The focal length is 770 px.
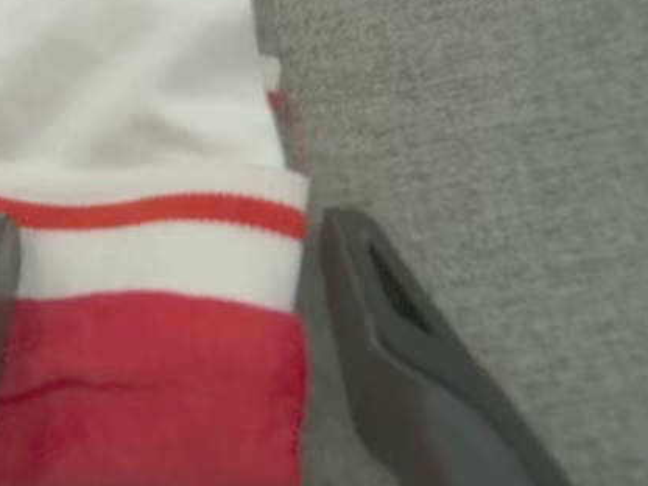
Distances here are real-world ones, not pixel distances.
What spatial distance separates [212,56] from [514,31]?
0.04 m

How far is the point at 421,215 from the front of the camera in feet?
0.34

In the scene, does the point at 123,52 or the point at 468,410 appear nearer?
the point at 468,410

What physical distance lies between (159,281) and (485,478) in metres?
0.04

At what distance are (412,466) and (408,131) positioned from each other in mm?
46

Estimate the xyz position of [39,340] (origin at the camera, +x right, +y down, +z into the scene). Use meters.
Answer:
(-0.034, 0.012, 0.090)

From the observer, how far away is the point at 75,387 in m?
0.09

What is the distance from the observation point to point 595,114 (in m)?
0.11

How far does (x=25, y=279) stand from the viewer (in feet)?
0.30

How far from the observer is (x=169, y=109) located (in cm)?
9.9

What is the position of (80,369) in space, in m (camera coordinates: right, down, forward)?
(-0.029, 0.015, 0.089)

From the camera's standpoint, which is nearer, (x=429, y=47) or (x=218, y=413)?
(x=218, y=413)

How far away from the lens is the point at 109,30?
10.0cm

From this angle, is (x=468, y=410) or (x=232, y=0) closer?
(x=468, y=410)

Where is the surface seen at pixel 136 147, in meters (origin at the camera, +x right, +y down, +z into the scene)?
(-0.024, -0.012, 0.099)

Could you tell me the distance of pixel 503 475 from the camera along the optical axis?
74 millimetres

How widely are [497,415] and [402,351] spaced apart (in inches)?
0.42

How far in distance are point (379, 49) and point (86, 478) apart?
0.231 feet

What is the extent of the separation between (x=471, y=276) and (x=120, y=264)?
4.3 centimetres

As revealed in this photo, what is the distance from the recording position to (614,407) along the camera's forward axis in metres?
0.10

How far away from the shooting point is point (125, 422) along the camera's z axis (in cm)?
9.0
